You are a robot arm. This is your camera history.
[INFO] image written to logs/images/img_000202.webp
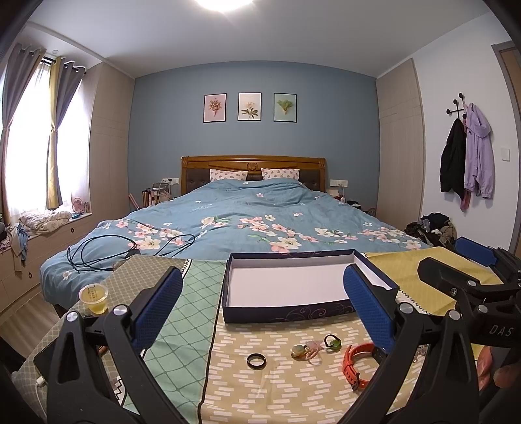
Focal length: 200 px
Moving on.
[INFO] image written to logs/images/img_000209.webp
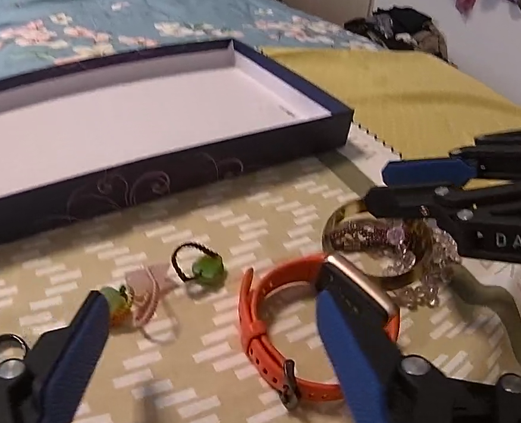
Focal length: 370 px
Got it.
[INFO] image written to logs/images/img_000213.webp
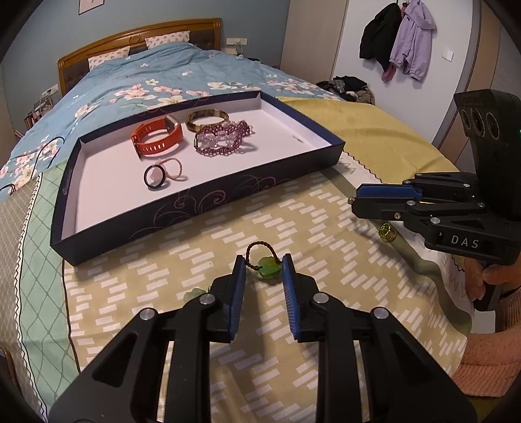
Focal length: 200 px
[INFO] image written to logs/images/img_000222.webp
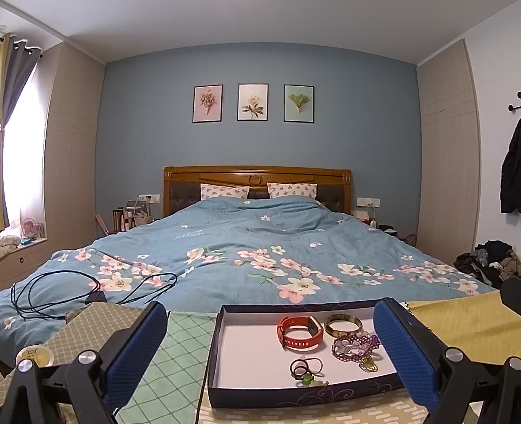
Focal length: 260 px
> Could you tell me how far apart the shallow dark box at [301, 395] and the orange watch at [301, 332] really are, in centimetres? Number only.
15
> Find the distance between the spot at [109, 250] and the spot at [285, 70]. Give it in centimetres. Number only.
227
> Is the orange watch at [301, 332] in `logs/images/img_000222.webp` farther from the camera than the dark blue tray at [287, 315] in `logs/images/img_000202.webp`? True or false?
true
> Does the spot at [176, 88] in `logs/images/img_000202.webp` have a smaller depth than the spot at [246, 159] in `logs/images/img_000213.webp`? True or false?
false
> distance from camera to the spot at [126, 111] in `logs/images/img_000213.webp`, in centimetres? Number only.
38
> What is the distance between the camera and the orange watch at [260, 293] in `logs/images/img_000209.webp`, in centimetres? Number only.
16
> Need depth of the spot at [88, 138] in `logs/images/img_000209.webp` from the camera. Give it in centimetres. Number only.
25
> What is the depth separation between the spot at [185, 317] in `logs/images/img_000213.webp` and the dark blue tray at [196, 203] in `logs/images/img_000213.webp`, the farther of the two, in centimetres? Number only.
8
